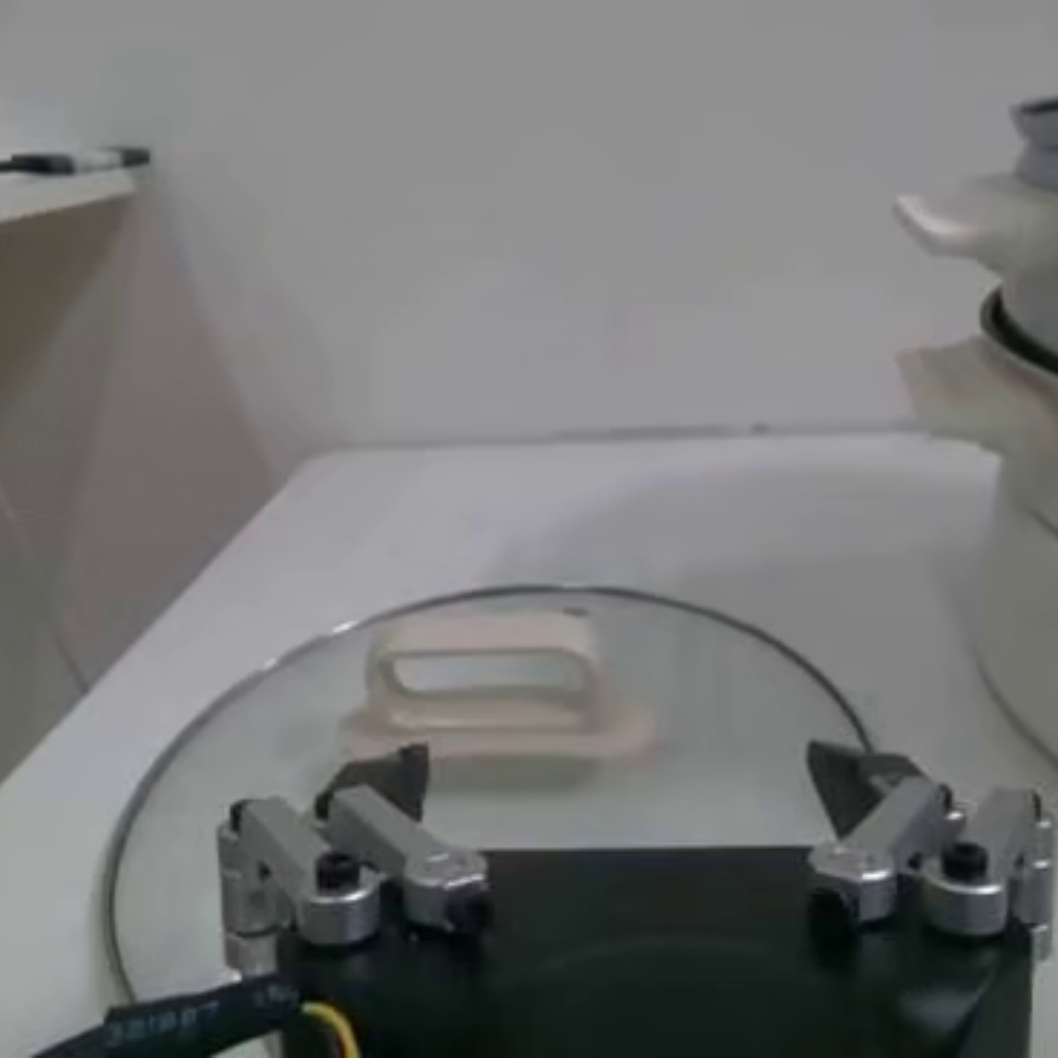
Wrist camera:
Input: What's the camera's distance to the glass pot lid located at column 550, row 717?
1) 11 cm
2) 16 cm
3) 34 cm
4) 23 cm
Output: 3
